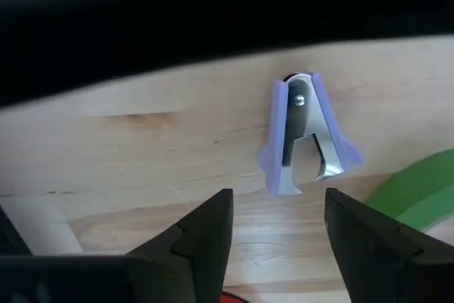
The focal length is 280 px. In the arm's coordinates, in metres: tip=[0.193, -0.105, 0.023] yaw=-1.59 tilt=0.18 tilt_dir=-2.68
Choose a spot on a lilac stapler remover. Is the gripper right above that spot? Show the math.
Lilac stapler remover: pixel (301, 115)
Where the gripper would land: (273, 169)
Error right in the picture ≈ 0.013 m
Error up in the picture ≈ 0.025 m
Picture right, in the arm's axes = (cos(yaw), sin(yaw)) = (cos(-1.59), sin(-1.59)) = (-0.019, -1.000)
Picture up, in the arm's axes = (-sin(yaw), cos(yaw)) = (1.000, -0.019)
Move = error right · picture right + error up · picture up = 0.013 · (-0.019, -1.000) + 0.025 · (1.000, -0.019) = (0.025, -0.013) m
New position = tip + move = (0.193, -0.105) + (0.025, -0.013) = (0.218, -0.118) m
Length of the move = √(0.025² + (-0.013)²) = 0.028 m
Lined up (within 0.02 m)? 0.028 ≥ 0.02, so no
